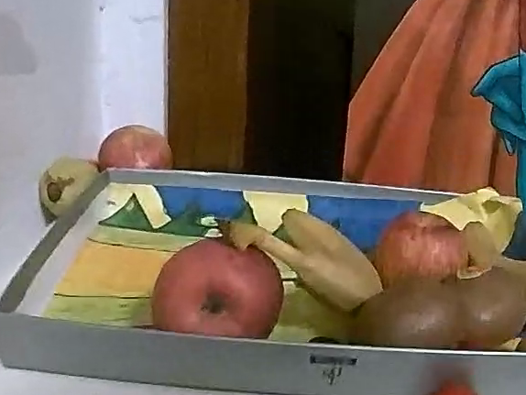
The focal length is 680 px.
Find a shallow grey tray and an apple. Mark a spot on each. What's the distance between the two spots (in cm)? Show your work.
Shallow grey tray: at (29, 342), depth ≈ 36.4 cm
Apple: at (217, 289), depth ≈ 34.9 cm
Offset across the image ≈ 10.7 cm
Depth offset = 36.4 - 34.9 = 1.5 cm
Distance = √(offset across the image² + depth offset²) = √(10.7² + 1.5²) = 10.8 cm
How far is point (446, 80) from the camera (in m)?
0.800
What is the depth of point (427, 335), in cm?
34.1
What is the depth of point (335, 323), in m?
0.424
